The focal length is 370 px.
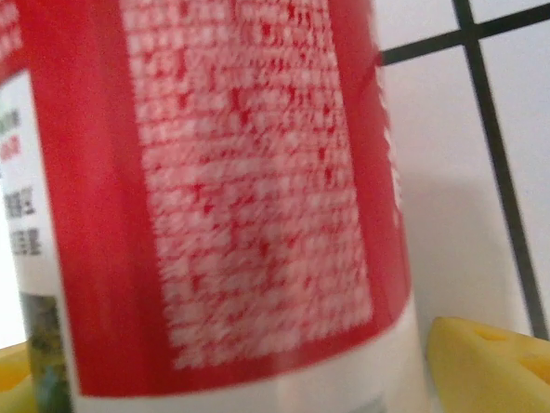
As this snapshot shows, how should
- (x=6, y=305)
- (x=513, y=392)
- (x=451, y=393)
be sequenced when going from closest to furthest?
(x=513, y=392) < (x=451, y=393) < (x=6, y=305)

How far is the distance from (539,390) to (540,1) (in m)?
0.086

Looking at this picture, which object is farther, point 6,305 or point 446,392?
point 6,305

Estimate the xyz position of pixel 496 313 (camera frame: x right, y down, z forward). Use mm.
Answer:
(56, 27, 93)

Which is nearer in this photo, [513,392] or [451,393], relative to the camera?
[513,392]

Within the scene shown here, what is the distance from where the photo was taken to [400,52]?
0.303ft

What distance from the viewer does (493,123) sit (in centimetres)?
9.1

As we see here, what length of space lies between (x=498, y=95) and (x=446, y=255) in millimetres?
41

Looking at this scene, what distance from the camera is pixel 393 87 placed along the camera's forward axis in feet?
0.305

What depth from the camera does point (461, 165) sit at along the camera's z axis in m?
0.092

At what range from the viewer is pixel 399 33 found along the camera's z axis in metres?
0.092

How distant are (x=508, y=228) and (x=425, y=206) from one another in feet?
0.068

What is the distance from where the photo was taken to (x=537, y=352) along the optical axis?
7.2cm

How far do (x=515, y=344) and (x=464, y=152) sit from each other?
45 mm

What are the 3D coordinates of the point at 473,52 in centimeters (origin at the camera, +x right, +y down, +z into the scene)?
(4.9, -3.8, 9.0)

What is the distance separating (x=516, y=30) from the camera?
0.089 metres

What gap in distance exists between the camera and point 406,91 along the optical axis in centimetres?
9.3

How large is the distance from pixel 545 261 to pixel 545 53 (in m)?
0.051

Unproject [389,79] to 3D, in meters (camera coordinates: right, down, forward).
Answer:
(0.029, -0.032, 0.093)

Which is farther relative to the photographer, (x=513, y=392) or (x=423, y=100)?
(x=423, y=100)

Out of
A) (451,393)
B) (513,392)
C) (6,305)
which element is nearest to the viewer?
(513,392)

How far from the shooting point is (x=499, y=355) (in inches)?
2.75
